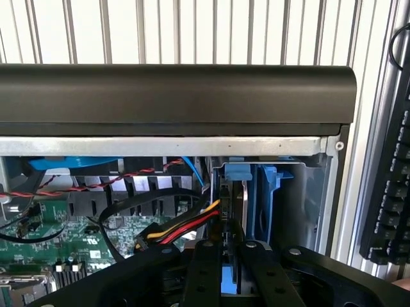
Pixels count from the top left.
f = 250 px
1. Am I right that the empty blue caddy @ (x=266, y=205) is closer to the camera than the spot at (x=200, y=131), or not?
No
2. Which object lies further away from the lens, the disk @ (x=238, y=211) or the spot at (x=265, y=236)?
The spot at (x=265, y=236)
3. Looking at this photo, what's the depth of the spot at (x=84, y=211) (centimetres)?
Approx. 23.1 centimetres
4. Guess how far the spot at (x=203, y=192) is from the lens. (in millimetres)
Approx. 195 millimetres
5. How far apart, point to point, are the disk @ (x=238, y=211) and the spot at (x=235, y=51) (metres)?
Approx. 0.200 metres
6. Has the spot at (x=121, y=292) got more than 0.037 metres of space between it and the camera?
Yes
